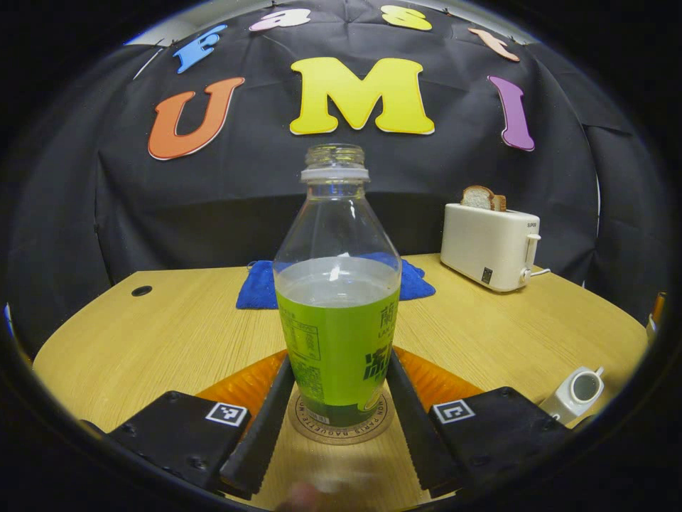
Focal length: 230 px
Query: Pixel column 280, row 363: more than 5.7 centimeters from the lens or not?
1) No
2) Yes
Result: 2
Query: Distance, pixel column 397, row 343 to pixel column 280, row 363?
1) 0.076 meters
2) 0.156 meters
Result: 2
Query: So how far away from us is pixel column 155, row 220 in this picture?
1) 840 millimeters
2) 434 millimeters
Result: 2
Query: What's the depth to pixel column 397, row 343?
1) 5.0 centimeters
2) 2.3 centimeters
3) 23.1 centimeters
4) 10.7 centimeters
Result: 3
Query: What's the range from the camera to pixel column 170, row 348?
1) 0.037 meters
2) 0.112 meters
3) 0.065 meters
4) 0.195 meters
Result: 4
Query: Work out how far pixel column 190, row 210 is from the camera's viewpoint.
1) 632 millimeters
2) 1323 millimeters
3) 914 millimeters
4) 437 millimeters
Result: 4
